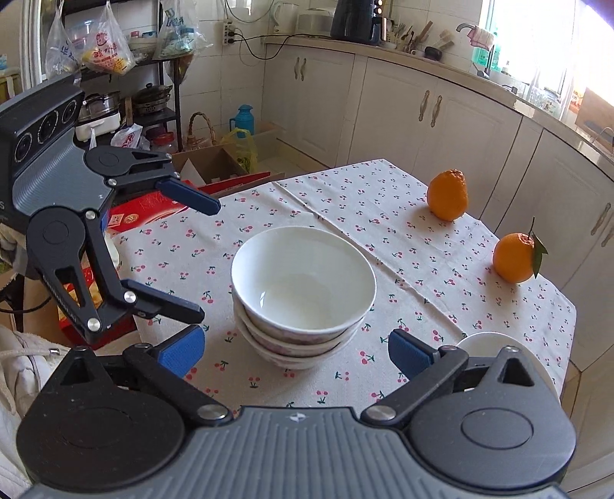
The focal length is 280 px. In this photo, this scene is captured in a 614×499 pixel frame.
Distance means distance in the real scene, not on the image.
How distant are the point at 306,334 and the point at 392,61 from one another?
1.243 metres

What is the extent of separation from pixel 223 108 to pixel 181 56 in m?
0.704

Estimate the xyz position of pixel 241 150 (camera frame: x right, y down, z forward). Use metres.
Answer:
(-0.277, -0.568, 1.341)

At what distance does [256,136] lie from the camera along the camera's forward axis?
1.647m

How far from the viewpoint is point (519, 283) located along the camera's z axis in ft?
1.245

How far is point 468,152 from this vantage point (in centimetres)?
90.6

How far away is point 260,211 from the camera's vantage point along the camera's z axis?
0.424m

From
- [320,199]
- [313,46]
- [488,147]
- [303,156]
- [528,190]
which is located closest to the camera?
[320,199]

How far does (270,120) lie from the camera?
1809 millimetres

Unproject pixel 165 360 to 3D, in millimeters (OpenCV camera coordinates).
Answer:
(-50, 37, 97)

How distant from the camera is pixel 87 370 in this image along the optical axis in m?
0.070

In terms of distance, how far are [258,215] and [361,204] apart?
0.175m

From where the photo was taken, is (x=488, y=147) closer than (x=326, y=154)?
Yes

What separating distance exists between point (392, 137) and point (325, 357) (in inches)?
48.21

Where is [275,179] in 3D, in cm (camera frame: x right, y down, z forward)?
(-7.2, -27.9, 91.4)

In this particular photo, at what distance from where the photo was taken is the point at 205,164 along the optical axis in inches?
43.26

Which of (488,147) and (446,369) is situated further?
(488,147)

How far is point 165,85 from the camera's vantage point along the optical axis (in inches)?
50.92

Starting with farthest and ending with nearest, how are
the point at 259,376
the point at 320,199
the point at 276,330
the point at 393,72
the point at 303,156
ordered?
the point at 303,156, the point at 393,72, the point at 320,199, the point at 259,376, the point at 276,330

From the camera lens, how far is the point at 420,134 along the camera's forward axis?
1044mm

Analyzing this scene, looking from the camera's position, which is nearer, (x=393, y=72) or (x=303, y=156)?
(x=393, y=72)

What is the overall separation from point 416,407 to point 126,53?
4.494ft

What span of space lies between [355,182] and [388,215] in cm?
10.8
